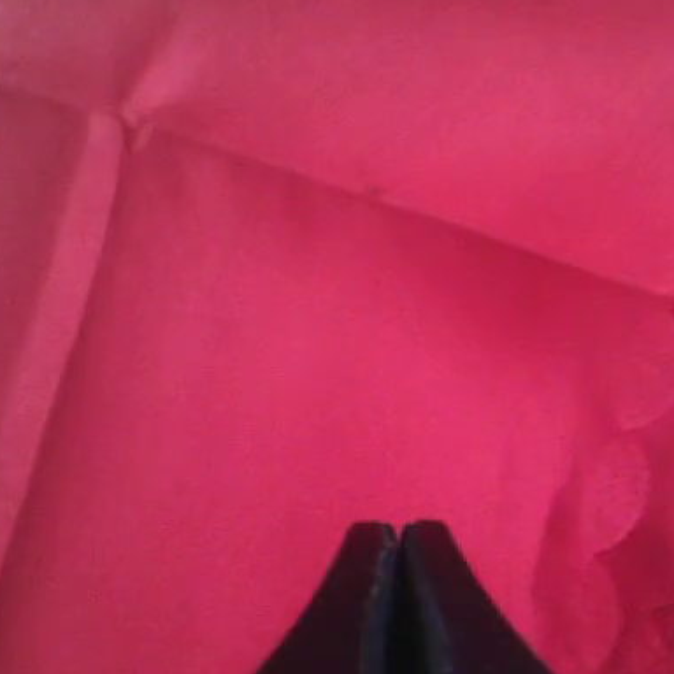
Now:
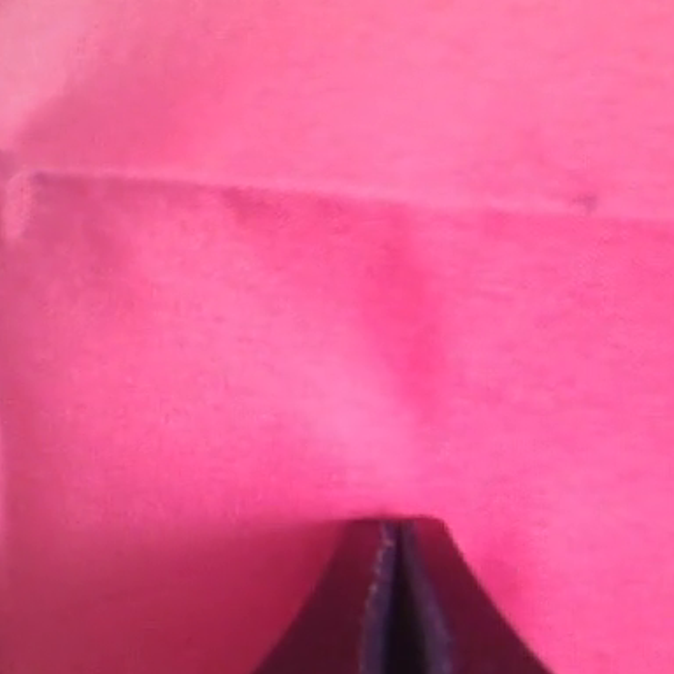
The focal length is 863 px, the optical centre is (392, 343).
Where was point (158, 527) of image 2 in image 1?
[405, 276]
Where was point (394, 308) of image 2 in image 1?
[526, 193]
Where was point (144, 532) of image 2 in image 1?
[398, 278]
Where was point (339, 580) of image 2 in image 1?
on the gripper
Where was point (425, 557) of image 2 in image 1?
on the gripper
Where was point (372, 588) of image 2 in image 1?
on the gripper
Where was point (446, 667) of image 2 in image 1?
on the gripper
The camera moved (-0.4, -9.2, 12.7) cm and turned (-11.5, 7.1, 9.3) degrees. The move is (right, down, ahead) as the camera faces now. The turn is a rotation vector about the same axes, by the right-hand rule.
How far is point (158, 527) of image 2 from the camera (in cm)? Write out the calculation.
In image 1: (405, 276)
Lens distortion: small
With the camera's turn undone = (405, 276) rotated by (11.5, -7.1, -9.3) degrees = (270, 104)
Shift in y = 104 - 527 = -423 px
Pixels from centre = 104 - 343 = -239 px
Depth = (focal length * move down - pixels from centre * move ahead) / shift = (863 * (-9.2) - (-239) * 12.7) / (-423) = (-7939.6 - (-3035.3)) / (-423) = -4904.3 / (-423) = 11.6 cm
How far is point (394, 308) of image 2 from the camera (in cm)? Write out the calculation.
In image 1: (526, 193)
Lens distortion: small
With the camera's turn undone = (526, 193) rotated by (11.5, -7.1, -9.3) degrees = (381, -4)
Shift in y = -4 - 308 = -312 px
Pixels from centre = -4 - 343 = -347 px
Depth = (focal length * move down - pixels from centre * move ahead) / shift = (863 * (-9.2) - (-347) * 12.7) / (-312) = (-7939.6 - (-4406.9)) / (-312) = -3532.7 / (-312) = 11.3 cm
